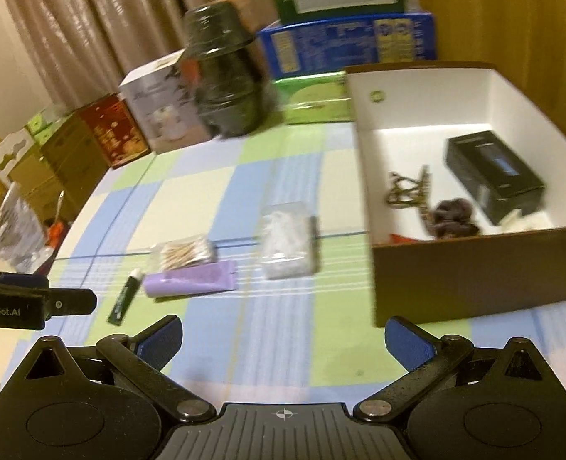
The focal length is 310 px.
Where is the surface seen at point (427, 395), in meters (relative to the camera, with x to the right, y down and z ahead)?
(0.034, 0.039, 0.061)

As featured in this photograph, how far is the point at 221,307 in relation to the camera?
33.0cm

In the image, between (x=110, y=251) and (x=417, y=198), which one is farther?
(x=110, y=251)

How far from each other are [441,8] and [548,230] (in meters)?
0.61

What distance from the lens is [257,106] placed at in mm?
562

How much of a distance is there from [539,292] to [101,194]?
2.449 feet

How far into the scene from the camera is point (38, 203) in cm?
100.2

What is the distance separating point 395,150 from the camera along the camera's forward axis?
1.440ft

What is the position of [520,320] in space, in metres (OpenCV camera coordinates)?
(0.230, 0.084, 0.226)

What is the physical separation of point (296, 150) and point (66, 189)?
3.388ft

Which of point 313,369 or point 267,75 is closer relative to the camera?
point 313,369

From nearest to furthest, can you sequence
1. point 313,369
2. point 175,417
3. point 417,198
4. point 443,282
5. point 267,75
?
point 175,417 → point 443,282 → point 313,369 → point 417,198 → point 267,75

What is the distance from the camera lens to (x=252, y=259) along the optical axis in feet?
1.21

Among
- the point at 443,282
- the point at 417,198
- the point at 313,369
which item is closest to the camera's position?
the point at 443,282

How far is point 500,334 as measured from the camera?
0.23 m

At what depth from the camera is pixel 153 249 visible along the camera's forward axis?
16.58 inches

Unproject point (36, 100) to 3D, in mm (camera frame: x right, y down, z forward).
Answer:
(-1539, -835, 1365)

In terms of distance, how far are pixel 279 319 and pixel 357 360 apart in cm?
8.9

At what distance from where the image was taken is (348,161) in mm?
453

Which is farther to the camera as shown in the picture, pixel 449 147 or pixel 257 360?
pixel 449 147

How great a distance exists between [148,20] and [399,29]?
4.412 ft

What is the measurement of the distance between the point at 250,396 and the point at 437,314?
7.21 inches

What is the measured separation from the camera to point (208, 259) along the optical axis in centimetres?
37.0
